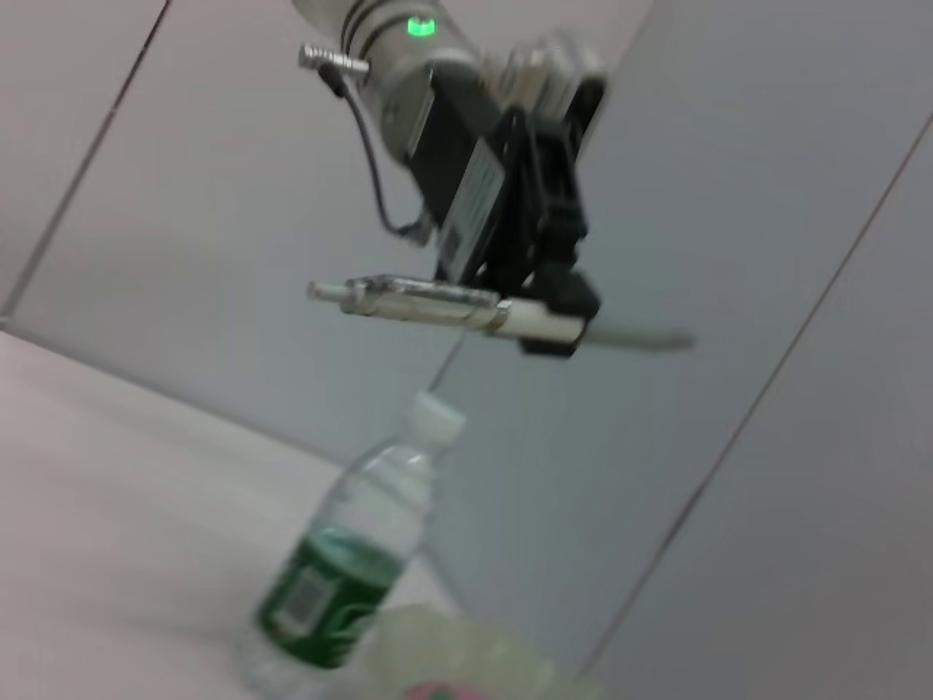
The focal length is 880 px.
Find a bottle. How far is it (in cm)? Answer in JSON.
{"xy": [354, 550], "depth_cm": 46.6}
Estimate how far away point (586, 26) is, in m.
0.898
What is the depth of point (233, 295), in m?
0.848
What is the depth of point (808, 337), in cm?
59.6
